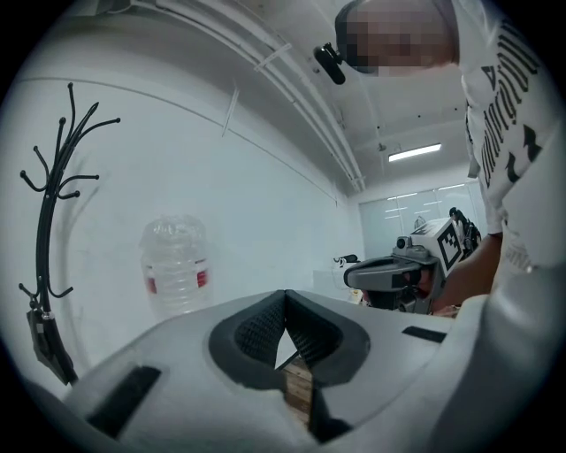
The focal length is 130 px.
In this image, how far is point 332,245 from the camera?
2.070 meters

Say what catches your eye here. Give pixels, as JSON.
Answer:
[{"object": "big clear bottle", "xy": [176, 264]}]

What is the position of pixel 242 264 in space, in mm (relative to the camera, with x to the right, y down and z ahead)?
(-274, 263, 865)

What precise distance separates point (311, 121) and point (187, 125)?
4.349 ft

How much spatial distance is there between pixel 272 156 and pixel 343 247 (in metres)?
2.110

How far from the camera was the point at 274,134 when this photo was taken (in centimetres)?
131.9

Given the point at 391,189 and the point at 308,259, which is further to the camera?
the point at 391,189

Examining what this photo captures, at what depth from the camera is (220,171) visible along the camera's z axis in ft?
2.677

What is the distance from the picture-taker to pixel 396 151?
2.266 metres

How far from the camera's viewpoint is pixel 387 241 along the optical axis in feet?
8.903

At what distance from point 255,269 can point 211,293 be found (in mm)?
454

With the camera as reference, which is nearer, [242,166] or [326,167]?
[242,166]

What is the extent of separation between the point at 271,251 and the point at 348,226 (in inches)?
100.30

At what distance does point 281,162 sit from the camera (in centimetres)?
134.6

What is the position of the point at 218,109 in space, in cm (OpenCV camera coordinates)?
(-52.2, -95.2, 81.5)

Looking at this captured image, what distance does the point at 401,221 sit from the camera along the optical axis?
8.345 feet

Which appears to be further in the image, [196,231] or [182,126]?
[182,126]

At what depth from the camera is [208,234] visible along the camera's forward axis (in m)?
0.715
